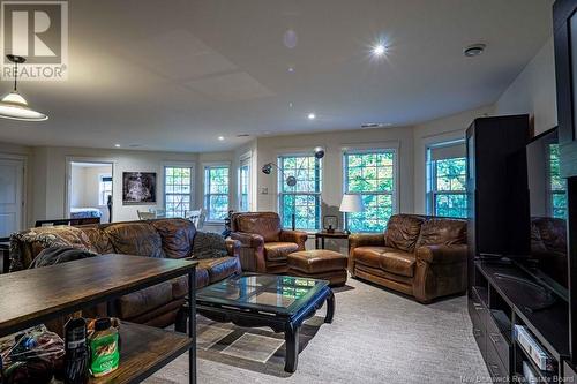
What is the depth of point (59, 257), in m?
1.76
